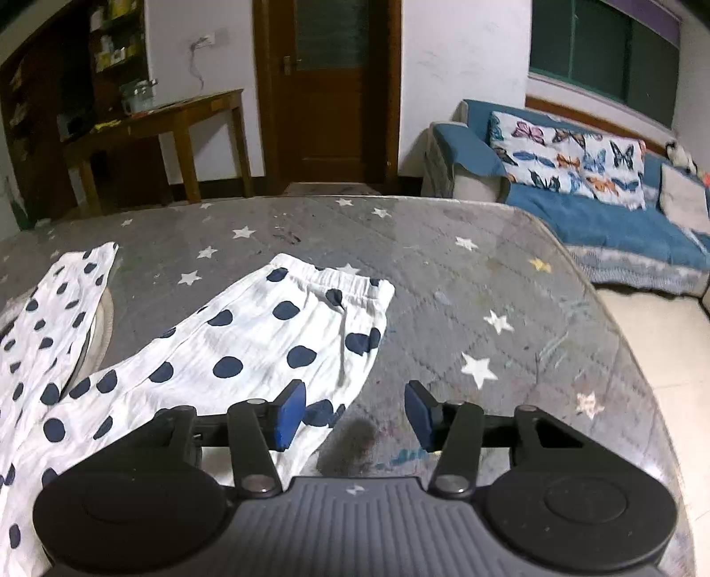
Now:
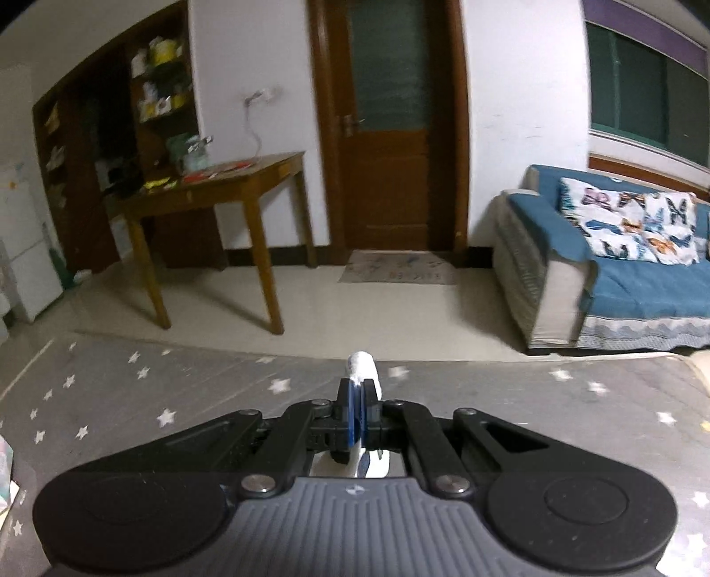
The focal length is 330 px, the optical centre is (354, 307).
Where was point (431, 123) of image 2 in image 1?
[367, 61]
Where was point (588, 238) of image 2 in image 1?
[514, 166]
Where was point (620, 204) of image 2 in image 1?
[555, 140]
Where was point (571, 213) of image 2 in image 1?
[499, 143]
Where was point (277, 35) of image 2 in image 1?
out of view
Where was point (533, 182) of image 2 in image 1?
[463, 115]
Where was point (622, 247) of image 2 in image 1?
[553, 178]
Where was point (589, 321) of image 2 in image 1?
hidden
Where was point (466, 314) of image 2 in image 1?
hidden
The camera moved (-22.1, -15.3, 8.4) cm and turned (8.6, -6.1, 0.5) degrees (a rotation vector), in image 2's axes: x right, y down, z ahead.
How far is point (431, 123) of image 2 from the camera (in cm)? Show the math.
Match in image 1: (367, 61)
Lens distortion: too large to triangulate
Depth ≈ 176.9 cm
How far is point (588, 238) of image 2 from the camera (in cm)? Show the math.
Match in image 1: (514, 166)
Lens distortion: too large to triangulate
Depth ≈ 131.3 cm
